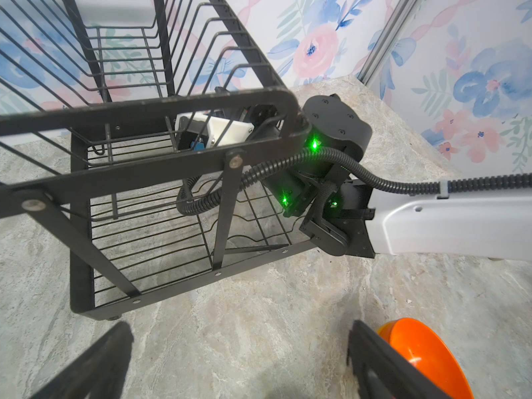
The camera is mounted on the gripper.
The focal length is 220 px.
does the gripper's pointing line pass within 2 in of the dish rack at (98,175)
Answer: no
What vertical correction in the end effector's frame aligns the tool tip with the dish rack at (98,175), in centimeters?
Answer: 5.2 cm up
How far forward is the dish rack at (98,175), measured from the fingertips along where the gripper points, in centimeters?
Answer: about 3.9 cm
